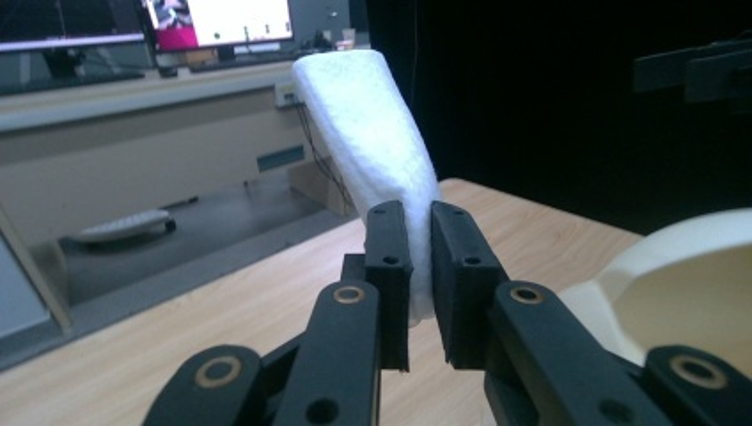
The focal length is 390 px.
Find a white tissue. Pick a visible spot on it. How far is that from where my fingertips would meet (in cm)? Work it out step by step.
Where the fingertips would meet: at (411, 235), depth ≈ 11.2 cm
White tissue: at (348, 91), depth ≈ 12.3 cm
Ahead = object depth − fingertip depth = 12.3 − 11.2 = 1.1 cm
Right of the fingertips ≈ -1.9 cm
Down from the fingertips ≈ -4.6 cm
Straight-line distance = √(ahead² + right² + down²) = √(1.1² + (-1.9)² + (-4.6)²) = 5.1 cm
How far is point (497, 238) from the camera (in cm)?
52.1
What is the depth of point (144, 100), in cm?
117.5
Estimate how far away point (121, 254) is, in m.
1.634
